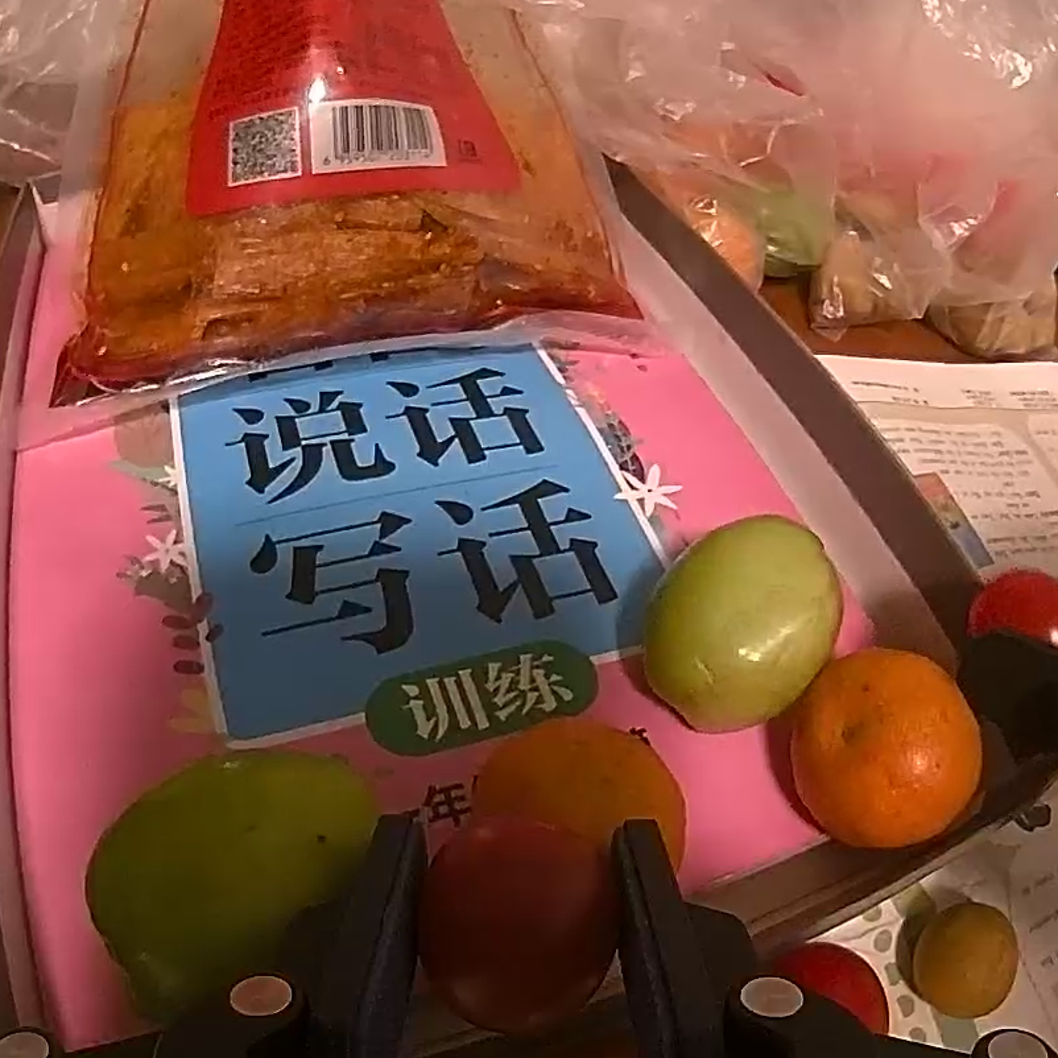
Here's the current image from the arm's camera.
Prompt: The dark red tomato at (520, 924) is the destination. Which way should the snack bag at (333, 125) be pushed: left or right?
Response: right

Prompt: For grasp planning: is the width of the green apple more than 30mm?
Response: yes

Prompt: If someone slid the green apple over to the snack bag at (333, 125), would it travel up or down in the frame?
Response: up

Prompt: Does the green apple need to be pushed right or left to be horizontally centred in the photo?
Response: left

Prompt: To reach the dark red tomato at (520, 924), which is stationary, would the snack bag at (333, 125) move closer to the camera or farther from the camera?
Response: closer

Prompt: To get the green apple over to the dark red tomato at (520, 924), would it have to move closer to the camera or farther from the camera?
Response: closer

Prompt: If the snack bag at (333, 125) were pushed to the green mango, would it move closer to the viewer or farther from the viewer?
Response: closer

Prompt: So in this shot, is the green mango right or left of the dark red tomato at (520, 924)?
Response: left

